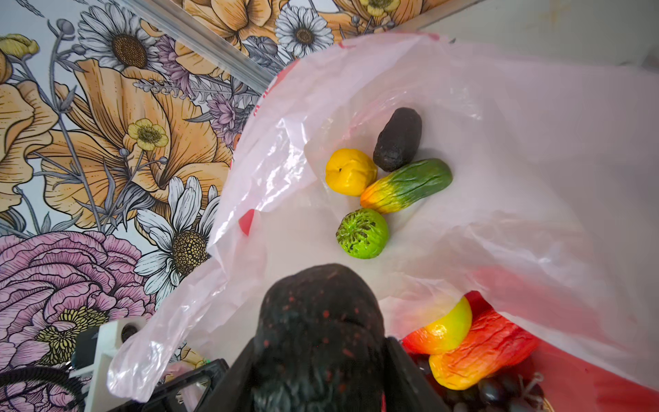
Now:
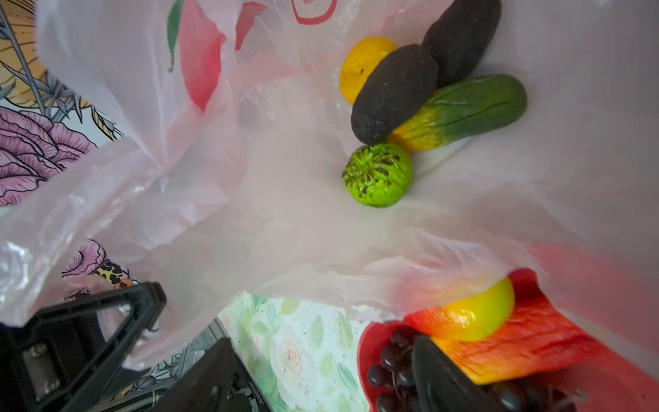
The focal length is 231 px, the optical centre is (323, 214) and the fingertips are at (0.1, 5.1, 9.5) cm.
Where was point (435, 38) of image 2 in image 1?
[383, 141]
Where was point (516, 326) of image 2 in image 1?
[480, 332]
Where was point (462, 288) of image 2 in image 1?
[435, 311]
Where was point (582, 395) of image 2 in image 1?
[540, 376]
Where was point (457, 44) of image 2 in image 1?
[398, 143]
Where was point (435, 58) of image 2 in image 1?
[386, 154]
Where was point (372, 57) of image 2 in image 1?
[345, 162]
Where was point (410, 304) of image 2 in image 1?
[402, 331]
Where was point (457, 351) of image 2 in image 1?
[448, 363]
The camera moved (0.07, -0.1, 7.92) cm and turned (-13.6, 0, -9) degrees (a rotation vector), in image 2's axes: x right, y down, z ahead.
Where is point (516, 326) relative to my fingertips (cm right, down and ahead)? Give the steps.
Same point in image 1: (480, 332)
Lens distortion: small
Without the rotation = (480, 332) rotated by (13.6, 0, 9) degrees = (451, 290)
Parallax in x = 451 - 516 = -65 px
Pixels from centre = 451 - 323 = 128 px
Depth = (focal length * move right - pixels from centre * move ahead) / parallax = (231 * 0.07 - 128 * 7.92) / (-65) = (16.17 - 1013.76) / (-65) = -997.59 / (-65) = 15.3 cm
Right of the camera ≈ 12.8 cm
Down from the camera ≈ 6.9 cm
Offset = (right, down, depth) - fingertips = (12.8, 6.9, 15.3) - (0.1, 5.1, 9.5) = (12.7, 1.8, 5.8) cm
If I closed now, would that point be between the fingertips? no
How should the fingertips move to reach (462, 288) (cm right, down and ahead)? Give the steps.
Same point in image 1: (435, 311)
Lens distortion: small
Without the rotation = (435, 311) rotated by (13.6, 0, 9) degrees = (416, 266)
Parallax in x = 416 - 462 = -46 px
Pixels from centre = 416 - 323 = 93 px
Depth = (focal length * move right - pixels from centre * move ahead) / parallax = (231 * 0.07 - 93 * 7.92) / (-46) = (16.17 - 736.56) / (-46) = -720.39 / (-46) = 15.7 cm
Right of the camera ≈ 9.5 cm
Down from the camera ≈ 4.7 cm
Offset = (right, down, depth) - fingertips = (9.5, 4.7, 15.7) - (0.1, 5.1, 9.5) = (9.4, -0.4, 6.2) cm
If I closed now, would that point be between the fingertips? no
